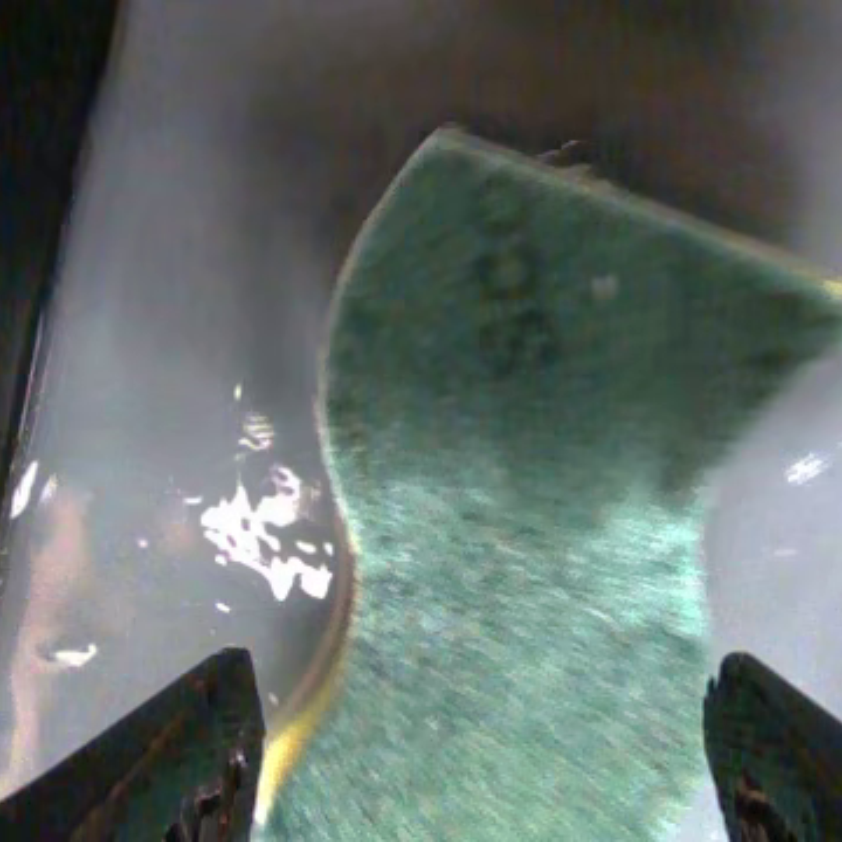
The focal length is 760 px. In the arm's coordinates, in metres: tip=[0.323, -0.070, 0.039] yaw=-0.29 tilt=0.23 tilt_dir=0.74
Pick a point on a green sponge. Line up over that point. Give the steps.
Green sponge: pixel (527, 515)
Going straight down, the gripper lands at: (464, 592)
Gap right in the image ~ 0.010 m
Gap up in the image ~ 0.013 m
Image right, in the arm's axes = (cos(yaw), sin(yaw)) = (cos(-0.29), sin(-0.29)) = (0.958, -0.286)
Image up, in the arm's axes = (-sin(yaw), cos(yaw)) = (0.286, 0.958)
Move = gap right * image right + gap up * image up = 0.010 * (0.958, -0.286) + 0.013 * (0.286, 0.958) = (0.013, 0.010) m
New position = tip + move = (0.323, -0.070) + (0.013, 0.010) = (0.336, -0.060) m
Distance to move = sqrt(0.013**2 + 0.010**2) = 0.016 m
Lined up before moving (within 0.02 m)? 0.016 < 0.02, so yes
